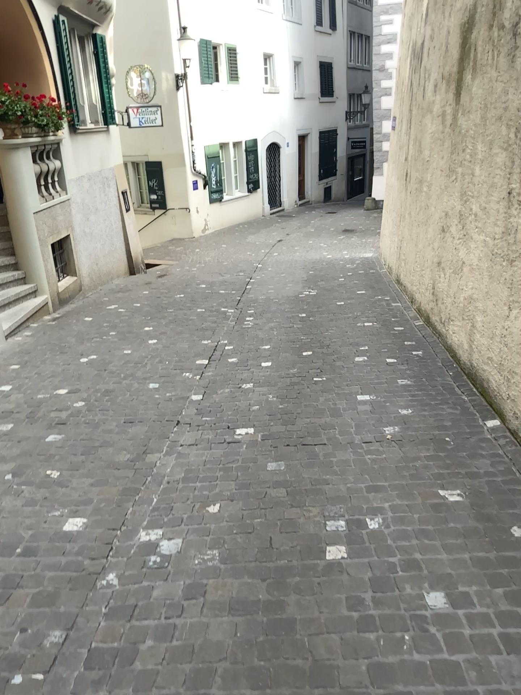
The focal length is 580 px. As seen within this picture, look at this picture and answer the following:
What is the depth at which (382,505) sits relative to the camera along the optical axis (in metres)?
2.82

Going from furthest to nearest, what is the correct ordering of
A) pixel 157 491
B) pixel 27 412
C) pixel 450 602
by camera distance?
pixel 27 412 > pixel 157 491 > pixel 450 602

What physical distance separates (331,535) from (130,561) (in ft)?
2.93

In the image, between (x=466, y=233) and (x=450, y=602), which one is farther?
(x=466, y=233)

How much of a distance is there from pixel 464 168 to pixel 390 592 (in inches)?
133

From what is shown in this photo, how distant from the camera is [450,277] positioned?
488 cm

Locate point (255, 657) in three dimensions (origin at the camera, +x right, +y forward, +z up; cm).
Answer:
(-1, 195, -106)

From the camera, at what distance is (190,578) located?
2385 millimetres

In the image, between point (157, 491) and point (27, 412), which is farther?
point (27, 412)

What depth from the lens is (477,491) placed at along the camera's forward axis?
9.49 ft

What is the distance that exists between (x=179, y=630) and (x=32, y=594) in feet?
2.20

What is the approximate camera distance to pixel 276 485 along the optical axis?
3.10 metres

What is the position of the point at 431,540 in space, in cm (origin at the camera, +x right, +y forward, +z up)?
(74, 250, -86)

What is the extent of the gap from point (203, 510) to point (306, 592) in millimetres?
821

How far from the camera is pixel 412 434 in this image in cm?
364

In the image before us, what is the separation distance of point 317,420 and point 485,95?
2.56 metres

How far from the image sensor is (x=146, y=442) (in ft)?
12.5

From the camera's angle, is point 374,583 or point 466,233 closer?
point 374,583

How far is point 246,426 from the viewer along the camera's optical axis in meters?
3.96

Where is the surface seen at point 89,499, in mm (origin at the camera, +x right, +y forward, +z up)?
(-907, 3098, -853)

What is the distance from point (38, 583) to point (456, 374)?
350 cm

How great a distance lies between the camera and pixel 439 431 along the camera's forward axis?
144 inches

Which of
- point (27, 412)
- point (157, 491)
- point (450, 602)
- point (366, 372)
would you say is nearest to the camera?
point (450, 602)
